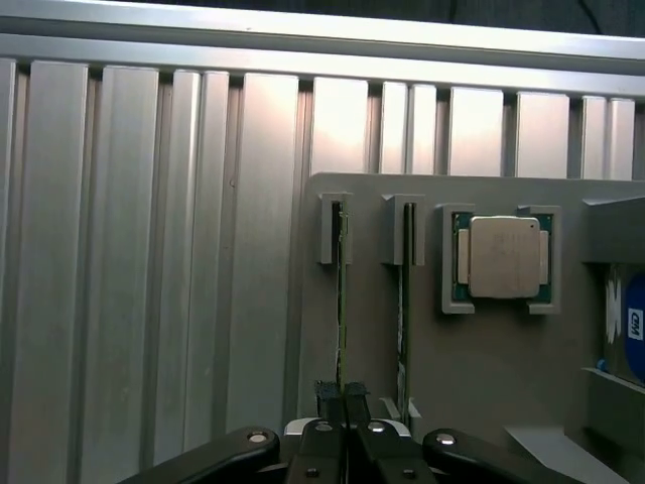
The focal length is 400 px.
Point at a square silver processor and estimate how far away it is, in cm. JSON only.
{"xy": [505, 242], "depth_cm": 20.7}
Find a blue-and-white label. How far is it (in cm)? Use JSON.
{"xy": [635, 292], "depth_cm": 19.8}
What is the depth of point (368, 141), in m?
0.229
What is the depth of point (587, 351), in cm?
22.3
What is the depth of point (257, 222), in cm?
22.4
